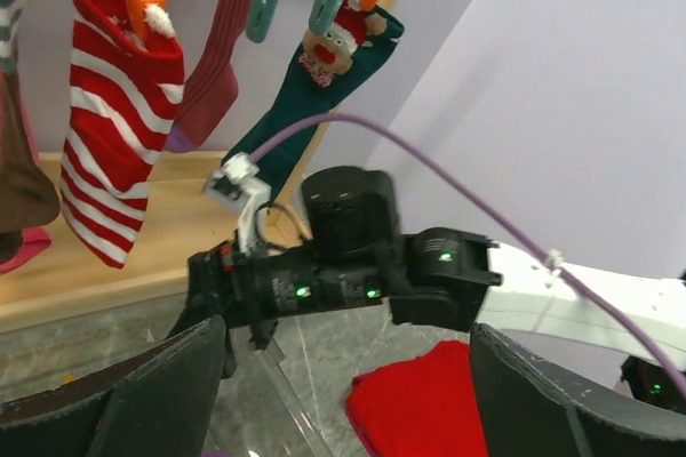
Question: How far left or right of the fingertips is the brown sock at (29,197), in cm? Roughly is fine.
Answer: 26 to the left

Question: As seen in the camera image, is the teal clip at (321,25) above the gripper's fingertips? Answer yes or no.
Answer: yes

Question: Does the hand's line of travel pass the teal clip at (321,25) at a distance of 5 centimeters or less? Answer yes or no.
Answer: yes

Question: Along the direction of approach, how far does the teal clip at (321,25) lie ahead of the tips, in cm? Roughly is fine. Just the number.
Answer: 26

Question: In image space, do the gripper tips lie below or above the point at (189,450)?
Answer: above

